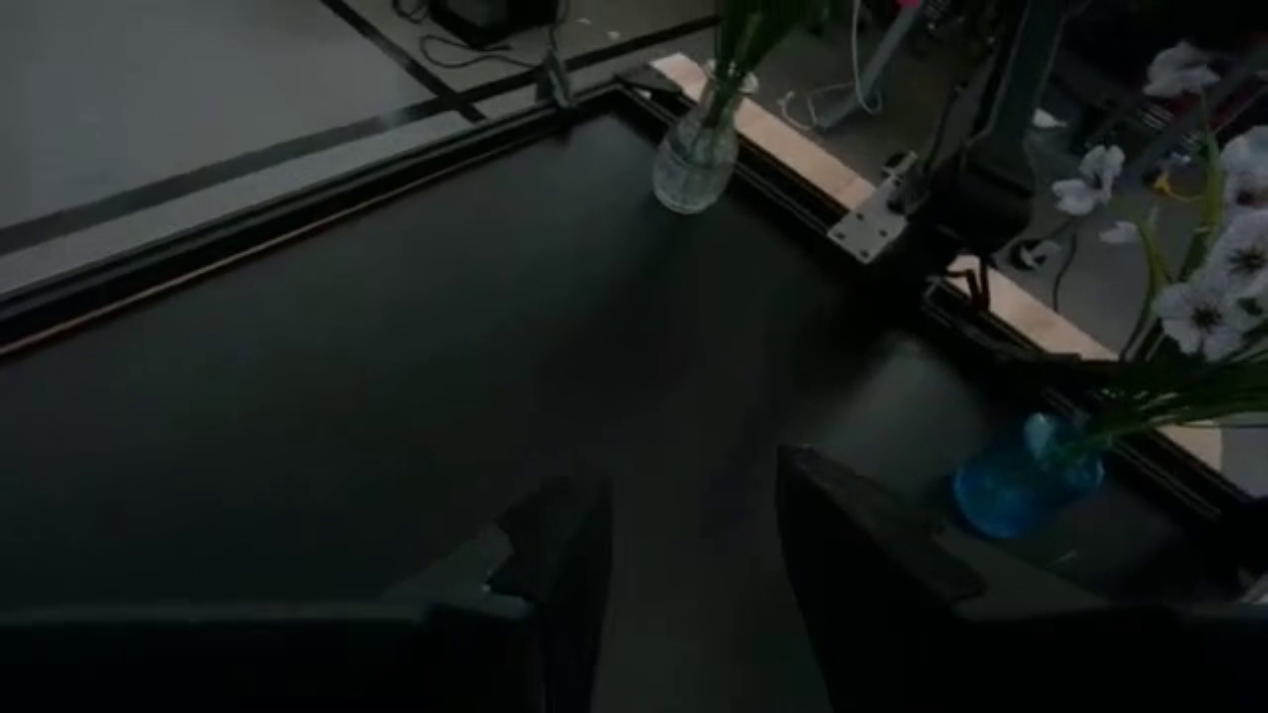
Input: Would the blue vase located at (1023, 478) overhang the gripper more than the white bloom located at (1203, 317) does?
Output: Yes
Input: Which direction should the white bloom be pushed, toward the camera or away from the camera, so it ends up the same distance from the lens as the blue vase?
Output: Away from the camera
Input: Hooking the blue vase and towing it leftward across the picture would take it which way, away from the centre or toward the centre?
Output: Toward the centre
Input: If a list named the blue vase as the compact one and the white bloom as the bulky one, would the list contain an error?
Output: Yes
